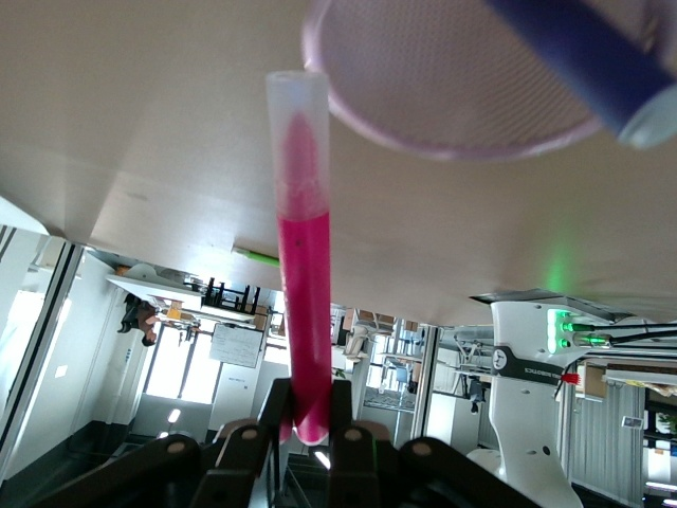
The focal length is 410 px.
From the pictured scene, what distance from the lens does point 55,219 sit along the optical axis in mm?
901

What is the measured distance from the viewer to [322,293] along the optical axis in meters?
0.12

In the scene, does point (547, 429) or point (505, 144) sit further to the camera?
point (547, 429)

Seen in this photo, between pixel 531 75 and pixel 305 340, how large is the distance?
10.8 centimetres

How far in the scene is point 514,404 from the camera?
0.70m

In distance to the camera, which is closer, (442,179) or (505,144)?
(505,144)

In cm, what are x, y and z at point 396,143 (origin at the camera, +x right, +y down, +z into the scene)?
(2.2, -4.4, 16.0)

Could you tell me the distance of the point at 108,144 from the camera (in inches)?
17.59

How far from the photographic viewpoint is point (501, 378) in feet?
2.38

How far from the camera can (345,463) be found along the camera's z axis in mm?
105

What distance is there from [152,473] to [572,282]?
646 millimetres

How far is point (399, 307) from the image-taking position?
1.17m

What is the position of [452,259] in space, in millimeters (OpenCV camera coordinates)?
(168, 6, 621)

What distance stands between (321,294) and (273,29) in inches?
7.48

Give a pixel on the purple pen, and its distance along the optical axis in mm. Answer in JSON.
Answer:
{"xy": [592, 52], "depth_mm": 92}

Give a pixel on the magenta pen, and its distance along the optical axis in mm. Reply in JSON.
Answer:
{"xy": [302, 264], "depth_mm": 116}

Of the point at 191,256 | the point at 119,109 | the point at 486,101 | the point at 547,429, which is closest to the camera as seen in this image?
the point at 486,101

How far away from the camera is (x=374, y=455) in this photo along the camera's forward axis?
4.36 inches

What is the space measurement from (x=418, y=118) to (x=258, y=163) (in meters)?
0.29
